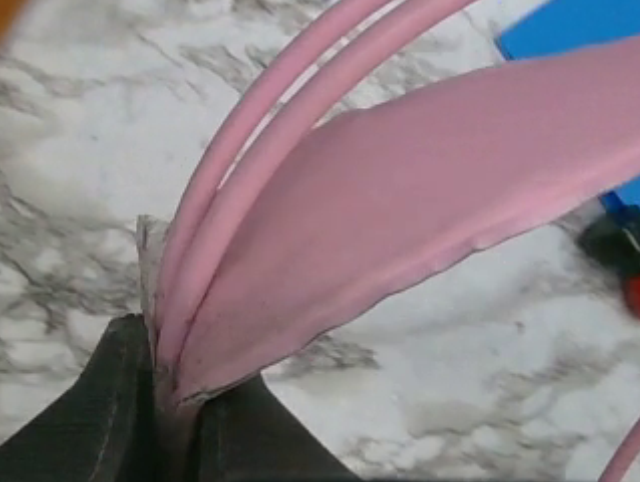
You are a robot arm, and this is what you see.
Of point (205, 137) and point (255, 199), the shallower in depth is point (255, 199).
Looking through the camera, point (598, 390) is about 540 mm away.
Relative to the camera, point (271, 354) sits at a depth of 102 mm.
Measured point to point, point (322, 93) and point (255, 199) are 18 mm apart.
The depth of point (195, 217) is 117 mm.
